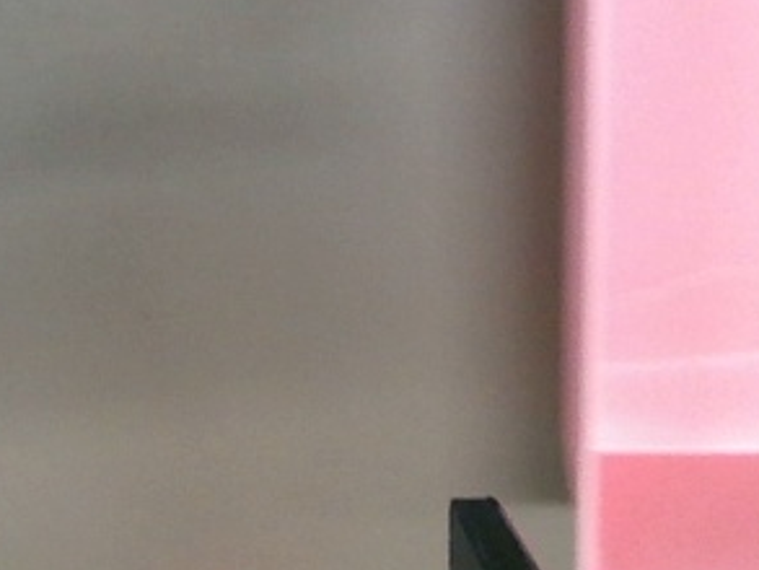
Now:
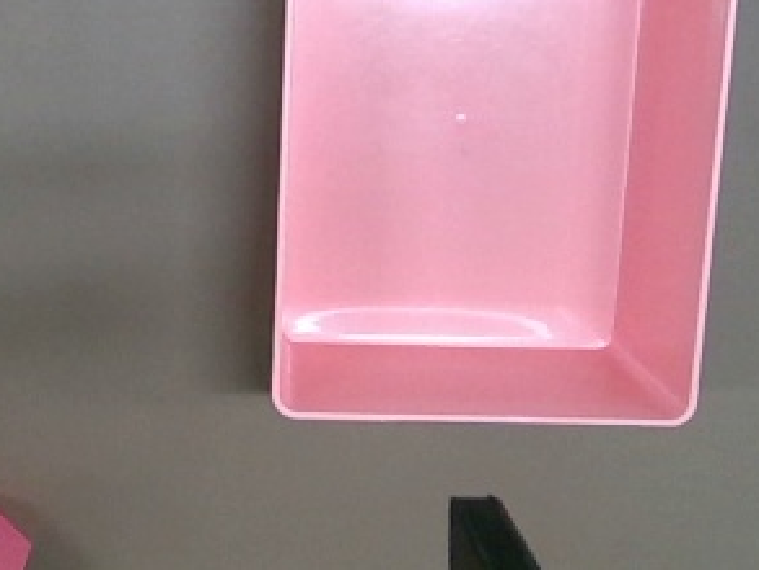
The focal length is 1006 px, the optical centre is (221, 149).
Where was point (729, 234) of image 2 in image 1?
out of view
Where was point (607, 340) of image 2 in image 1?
out of view
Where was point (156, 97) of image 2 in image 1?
[394, 177]
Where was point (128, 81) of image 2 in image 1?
[355, 161]
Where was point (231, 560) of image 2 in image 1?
out of view
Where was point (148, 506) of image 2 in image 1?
out of view
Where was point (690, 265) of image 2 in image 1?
out of view
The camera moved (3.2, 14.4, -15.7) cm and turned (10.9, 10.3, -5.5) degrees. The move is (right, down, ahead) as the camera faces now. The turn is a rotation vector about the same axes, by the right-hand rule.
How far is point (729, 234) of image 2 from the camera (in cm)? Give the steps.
Same point in image 1: out of view, so can't triangulate
Depth ~ 65.3 cm
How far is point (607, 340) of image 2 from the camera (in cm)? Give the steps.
Same point in image 1: out of view, so can't triangulate
Depth ~ 66.2 cm
